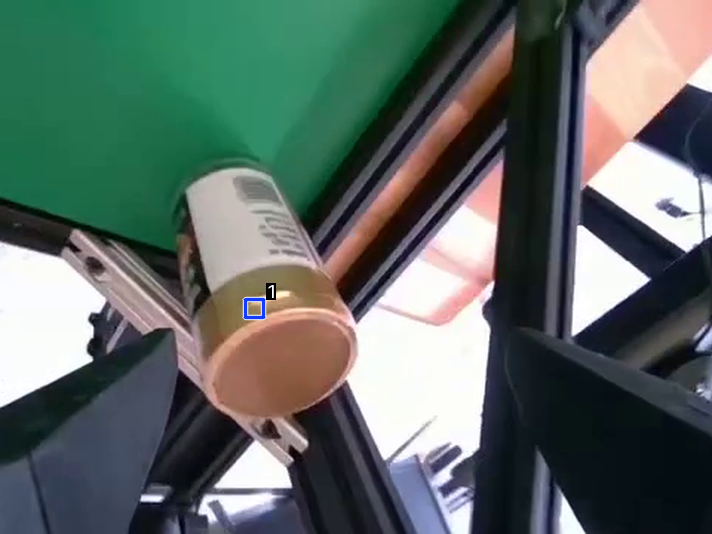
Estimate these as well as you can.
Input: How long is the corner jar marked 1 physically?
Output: About 116 millimetres, I think.
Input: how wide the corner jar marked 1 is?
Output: Something like 50 millimetres.
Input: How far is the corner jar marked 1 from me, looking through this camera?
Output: It's 175 millimetres away.
